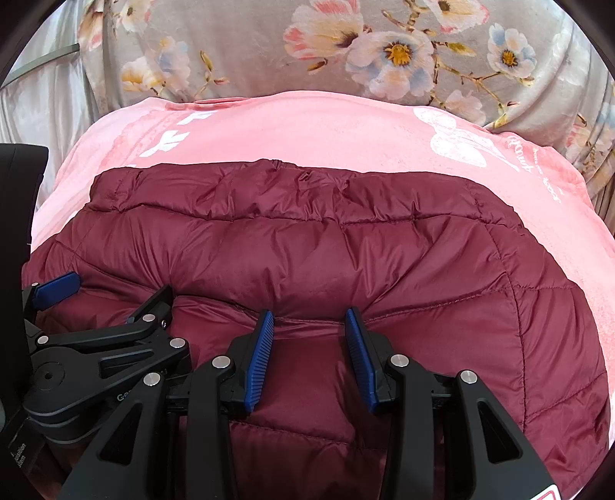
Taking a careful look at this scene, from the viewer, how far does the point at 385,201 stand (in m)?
0.15

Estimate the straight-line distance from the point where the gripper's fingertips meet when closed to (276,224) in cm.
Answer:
6.1

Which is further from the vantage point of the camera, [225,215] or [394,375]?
[225,215]

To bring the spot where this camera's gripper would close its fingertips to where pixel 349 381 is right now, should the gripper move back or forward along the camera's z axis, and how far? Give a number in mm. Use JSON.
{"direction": "back", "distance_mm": 41}

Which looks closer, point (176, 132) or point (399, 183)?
point (399, 183)

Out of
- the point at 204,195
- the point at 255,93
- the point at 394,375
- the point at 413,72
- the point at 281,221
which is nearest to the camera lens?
the point at 394,375

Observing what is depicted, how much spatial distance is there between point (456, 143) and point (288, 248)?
0.42m

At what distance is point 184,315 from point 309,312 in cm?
7.1

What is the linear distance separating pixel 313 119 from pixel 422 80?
0.32 metres

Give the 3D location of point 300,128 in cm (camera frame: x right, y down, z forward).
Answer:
(-1.4, -22.3, 37.1)

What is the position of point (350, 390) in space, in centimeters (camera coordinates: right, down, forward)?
(1.7, 5.4, 8.5)

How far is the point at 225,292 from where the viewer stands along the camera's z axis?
12.3 centimetres

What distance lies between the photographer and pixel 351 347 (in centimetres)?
9.8

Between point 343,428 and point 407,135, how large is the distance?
41.8 cm

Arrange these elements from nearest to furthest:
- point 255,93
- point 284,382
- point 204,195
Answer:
point 284,382, point 204,195, point 255,93

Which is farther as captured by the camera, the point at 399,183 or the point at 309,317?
the point at 399,183

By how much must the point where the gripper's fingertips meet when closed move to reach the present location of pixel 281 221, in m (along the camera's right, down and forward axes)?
(-0.018, -0.058, 0.013)

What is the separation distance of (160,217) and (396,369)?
175mm

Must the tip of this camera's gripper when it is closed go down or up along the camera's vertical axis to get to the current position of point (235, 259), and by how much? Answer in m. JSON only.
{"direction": "up", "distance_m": 0.035}

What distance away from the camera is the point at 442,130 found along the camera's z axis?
1.284 feet

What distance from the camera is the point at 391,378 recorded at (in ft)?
0.22

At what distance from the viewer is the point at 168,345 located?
0.273ft

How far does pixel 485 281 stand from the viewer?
0.10m

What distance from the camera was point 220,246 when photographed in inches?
5.28

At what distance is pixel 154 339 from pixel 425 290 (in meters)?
0.13

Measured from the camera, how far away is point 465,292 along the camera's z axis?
0.10 meters

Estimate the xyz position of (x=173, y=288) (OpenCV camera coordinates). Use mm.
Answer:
(-84, 19, 130)
